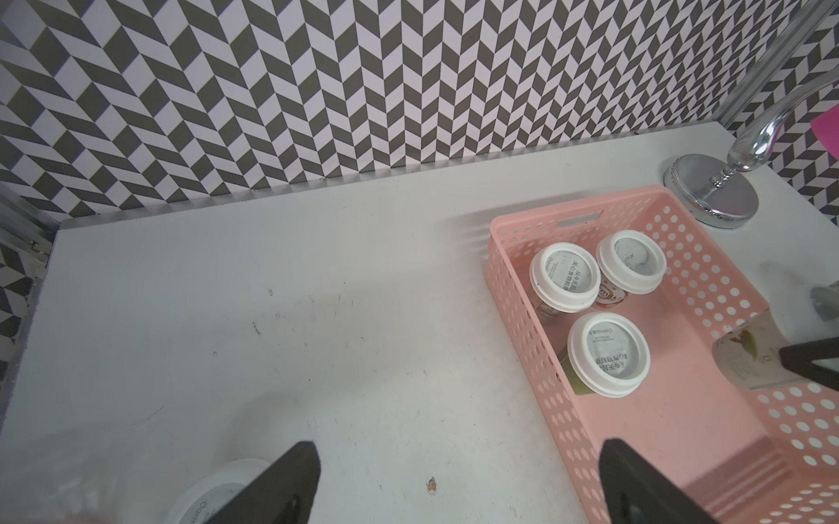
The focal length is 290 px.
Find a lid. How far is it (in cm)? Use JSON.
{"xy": [563, 266], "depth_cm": 31.3}
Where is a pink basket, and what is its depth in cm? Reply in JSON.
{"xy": [747, 448], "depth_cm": 31.2}
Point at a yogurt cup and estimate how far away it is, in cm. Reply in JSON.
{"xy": [604, 357], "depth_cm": 27.2}
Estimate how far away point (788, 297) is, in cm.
42.6
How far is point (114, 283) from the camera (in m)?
0.325
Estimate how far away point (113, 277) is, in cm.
32.9
